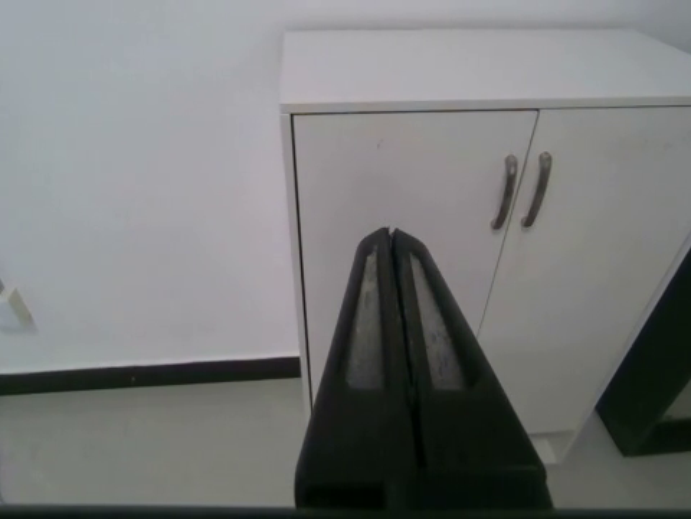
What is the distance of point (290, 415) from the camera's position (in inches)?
43.68

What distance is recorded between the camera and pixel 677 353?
870 mm

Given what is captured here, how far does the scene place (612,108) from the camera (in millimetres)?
504

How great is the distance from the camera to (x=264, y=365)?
114.5 cm

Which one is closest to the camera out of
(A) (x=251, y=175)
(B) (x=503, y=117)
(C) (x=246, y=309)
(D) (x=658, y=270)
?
(B) (x=503, y=117)

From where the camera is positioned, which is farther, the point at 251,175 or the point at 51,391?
the point at 51,391

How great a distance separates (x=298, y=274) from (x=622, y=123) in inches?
15.90

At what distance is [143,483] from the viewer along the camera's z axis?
1.01 metres

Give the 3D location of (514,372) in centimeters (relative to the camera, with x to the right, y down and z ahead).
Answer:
(28.7, 19.2, 79.4)

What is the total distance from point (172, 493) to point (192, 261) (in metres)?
0.49

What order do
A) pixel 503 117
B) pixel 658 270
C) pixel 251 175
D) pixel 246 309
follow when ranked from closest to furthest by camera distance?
pixel 503 117 → pixel 658 270 → pixel 251 175 → pixel 246 309

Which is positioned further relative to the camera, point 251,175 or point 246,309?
point 246,309

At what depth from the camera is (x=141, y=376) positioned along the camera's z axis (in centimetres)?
112.6

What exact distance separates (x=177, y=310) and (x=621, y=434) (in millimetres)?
1029

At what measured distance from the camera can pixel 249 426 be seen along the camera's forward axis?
1.09 metres

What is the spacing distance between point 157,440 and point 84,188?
1.917 feet

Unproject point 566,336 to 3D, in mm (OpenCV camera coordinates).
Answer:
(353, 123, 747)

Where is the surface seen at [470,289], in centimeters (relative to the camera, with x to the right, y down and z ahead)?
(17.3, 4.1, 65.2)

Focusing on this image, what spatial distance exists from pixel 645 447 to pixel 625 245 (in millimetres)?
718

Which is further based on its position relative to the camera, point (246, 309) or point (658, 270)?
point (246, 309)

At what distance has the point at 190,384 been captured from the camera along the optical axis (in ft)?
3.79

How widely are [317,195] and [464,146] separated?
0.17 meters

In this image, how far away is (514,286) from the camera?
65.8 centimetres
